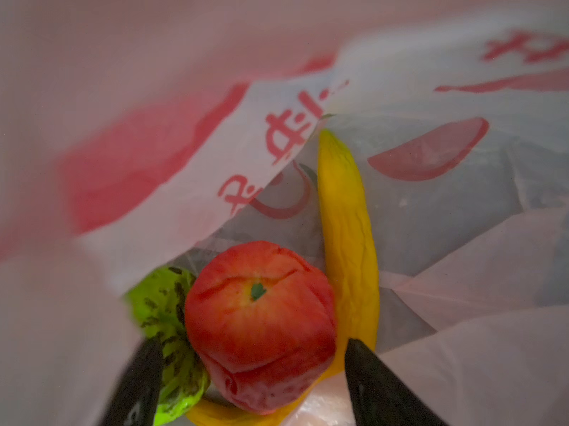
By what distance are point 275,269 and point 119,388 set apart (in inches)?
2.77

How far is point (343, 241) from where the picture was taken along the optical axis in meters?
0.150

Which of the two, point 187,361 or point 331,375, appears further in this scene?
point 331,375

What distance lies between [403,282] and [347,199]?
0.063m

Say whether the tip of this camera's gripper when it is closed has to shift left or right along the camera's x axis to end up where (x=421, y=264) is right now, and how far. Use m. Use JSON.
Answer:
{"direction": "right", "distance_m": 0.099}

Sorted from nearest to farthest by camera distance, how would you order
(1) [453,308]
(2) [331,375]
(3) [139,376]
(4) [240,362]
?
(3) [139,376] < (4) [240,362] < (2) [331,375] < (1) [453,308]

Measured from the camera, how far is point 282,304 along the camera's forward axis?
0.356ft

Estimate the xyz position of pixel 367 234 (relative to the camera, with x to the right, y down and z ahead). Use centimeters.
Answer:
(5.0, 1.2, 15.4)

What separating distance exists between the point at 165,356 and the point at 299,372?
5.9cm

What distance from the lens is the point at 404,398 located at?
0.067m

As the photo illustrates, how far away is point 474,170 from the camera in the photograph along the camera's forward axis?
0.175 m

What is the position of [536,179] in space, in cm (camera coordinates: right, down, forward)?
(16.0, -2.0, 17.5)

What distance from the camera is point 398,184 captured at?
0.568 feet

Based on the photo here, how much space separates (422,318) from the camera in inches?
6.34

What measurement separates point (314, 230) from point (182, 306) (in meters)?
0.094

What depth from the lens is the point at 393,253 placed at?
166mm

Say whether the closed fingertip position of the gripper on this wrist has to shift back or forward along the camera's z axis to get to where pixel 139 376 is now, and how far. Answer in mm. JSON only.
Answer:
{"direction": "back", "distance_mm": 24}

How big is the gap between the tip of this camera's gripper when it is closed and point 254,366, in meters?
0.013

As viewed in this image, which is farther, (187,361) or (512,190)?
(512,190)

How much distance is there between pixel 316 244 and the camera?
0.544ft

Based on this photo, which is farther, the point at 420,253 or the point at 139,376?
the point at 420,253

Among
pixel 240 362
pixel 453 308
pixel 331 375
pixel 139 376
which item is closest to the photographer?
pixel 139 376

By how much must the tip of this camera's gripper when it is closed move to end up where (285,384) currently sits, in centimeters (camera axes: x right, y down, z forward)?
(1.3, 1.9, 1.1)

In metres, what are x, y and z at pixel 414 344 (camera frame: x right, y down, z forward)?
(0.078, 0.076, 0.159)

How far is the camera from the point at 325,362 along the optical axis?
11.0cm

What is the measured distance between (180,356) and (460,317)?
0.165m

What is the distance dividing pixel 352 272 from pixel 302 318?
0.169 ft
